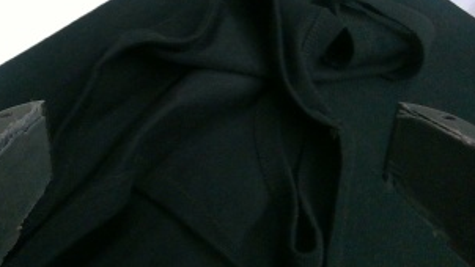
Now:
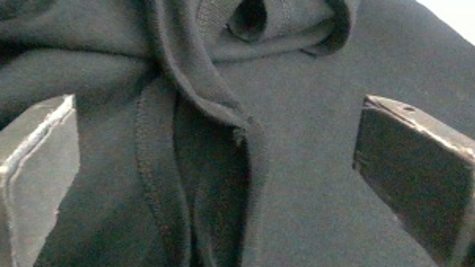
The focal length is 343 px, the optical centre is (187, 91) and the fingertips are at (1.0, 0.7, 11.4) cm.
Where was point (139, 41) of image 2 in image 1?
[262, 66]
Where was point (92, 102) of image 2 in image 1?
[226, 107]
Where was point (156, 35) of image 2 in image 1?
[276, 62]
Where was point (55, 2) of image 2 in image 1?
[215, 40]
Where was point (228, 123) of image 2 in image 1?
[326, 124]
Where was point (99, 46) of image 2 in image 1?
[238, 68]
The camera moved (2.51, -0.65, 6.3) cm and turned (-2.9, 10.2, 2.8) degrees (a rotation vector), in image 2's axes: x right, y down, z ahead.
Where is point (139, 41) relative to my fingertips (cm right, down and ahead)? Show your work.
In image 1: (262, 66)
Lens distortion: small
Without the rotation = (262, 66) rotated by (2.9, -10.2, -2.8) degrees = (198, 47)
Parallax in x = 198 - 139 = 59 px
Pixels from centre = 198 - 187 = 11 px
Depth = (focal length * move right - pixels from centre * move ahead) / parallax = (343 * 2.51 - 11 * 6.3) / 59 = (860.93 - 69.3) / 59 = 791.63 / 59 = 13.4 cm
Right of the camera = (x - centre x) * depth / focal length = (139 - 187) * 13.4 / 343 = -1.9 cm
Down from the camera = (y - centre y) * depth / focal length = (41 - 91) * 13.4 / 343 = -2.0 cm
From the fingertips = (right, down, depth) - fingertips = (-1.9, -2.0, 13.4) - (1.0, 0.7, 11.4) = (-2.9, -2.7, 2.0) cm
If I closed now, would that point be between the fingertips? no
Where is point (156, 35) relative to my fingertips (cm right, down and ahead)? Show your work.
In image 1: (276, 62)
Lens distortion: small
Without the rotation = (276, 62) rotated by (2.9, -10.2, -2.8) degrees = (212, 43)
Parallax in x = 212 - 156 = 56 px
Pixels from centre = 212 - 187 = 25 px
Depth = (focal length * move right - pixels from centre * move ahead) / parallax = (343 * 2.51 - 25 * 6.3) / 56 = (860.93 - 157.5) / 56 = 703.43 / 56 = 12.6 cm
Right of the camera = (x - centre x) * depth / focal length = (156 - 187) * 12.6 / 343 = -1.1 cm
Down from the camera = (y - centre y) * depth / focal length = (35 - 91) * 12.6 / 343 = -2.1 cm
From the fingertips = (right, down, depth) - fingertips = (-1.1, -2.1, 12.6) - (1.0, 0.7, 11.4) = (-2.1, -2.8, 1.2) cm
If I closed now, would that point be between the fingertips? no
